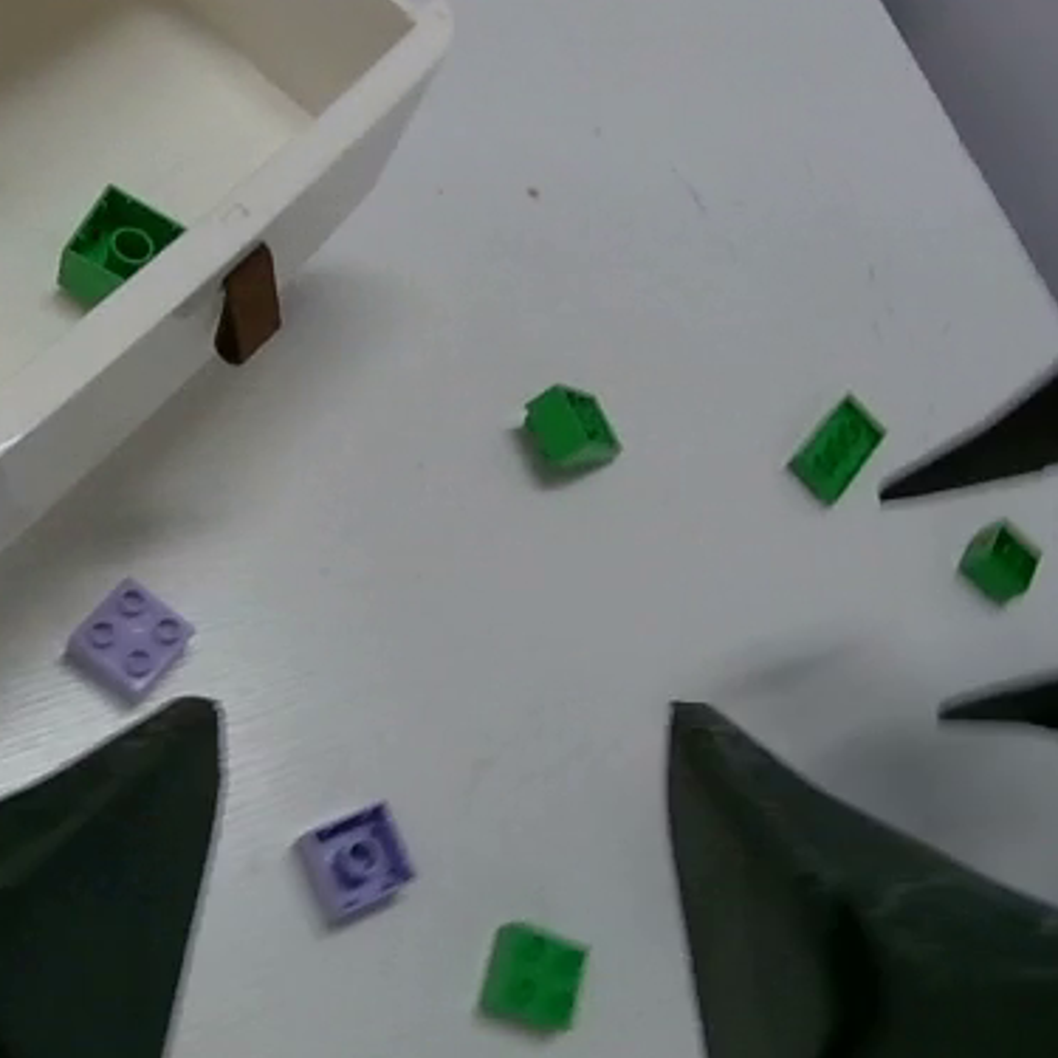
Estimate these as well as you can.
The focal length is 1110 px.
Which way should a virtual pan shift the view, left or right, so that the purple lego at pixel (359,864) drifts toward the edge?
right
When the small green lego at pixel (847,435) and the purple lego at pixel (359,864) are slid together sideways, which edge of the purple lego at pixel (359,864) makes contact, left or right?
right
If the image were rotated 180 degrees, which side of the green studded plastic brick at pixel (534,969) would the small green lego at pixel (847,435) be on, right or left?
left
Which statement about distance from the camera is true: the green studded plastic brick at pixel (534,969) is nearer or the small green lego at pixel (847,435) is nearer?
the green studded plastic brick is nearer
